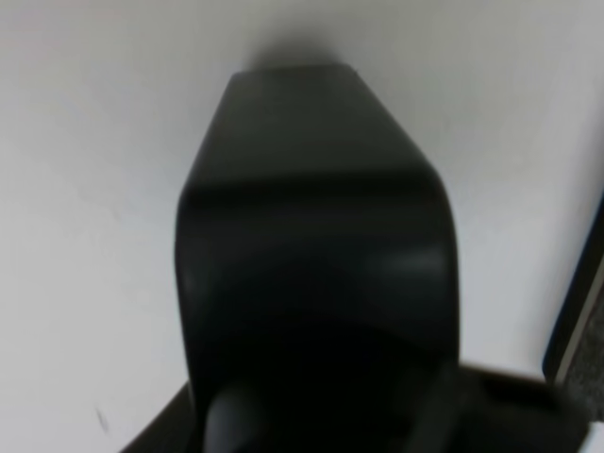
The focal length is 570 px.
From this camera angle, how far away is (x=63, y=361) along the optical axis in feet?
0.625

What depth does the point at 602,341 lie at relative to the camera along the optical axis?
17.2cm

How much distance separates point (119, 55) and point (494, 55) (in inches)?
3.58

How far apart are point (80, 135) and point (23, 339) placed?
0.250 feet

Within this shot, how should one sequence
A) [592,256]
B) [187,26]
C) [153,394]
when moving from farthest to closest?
[153,394]
[592,256]
[187,26]

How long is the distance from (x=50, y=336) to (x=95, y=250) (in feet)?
0.125

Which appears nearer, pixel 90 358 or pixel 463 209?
pixel 463 209

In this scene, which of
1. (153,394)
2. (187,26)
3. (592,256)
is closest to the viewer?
(187,26)

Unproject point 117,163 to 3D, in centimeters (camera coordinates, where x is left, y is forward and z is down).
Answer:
(5.0, 15.6, -1.6)

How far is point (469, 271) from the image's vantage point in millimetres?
167

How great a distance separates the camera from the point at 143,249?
168 millimetres

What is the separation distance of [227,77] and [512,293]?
0.334 ft

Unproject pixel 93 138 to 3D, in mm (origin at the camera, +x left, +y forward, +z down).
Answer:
(55, 153, -23)

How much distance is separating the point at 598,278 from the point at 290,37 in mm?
109

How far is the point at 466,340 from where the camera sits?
0.587ft

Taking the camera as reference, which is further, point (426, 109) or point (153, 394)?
point (153, 394)

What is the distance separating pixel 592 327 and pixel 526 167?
57 mm

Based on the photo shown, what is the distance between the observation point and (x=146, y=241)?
6.58 inches

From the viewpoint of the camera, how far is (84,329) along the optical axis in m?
0.184

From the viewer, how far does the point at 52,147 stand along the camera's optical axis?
155mm

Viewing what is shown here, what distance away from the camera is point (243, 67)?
0.142 m

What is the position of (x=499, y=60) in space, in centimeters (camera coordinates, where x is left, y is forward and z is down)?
(-4.7, 13.8, -3.9)

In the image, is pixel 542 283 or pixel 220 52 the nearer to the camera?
pixel 220 52
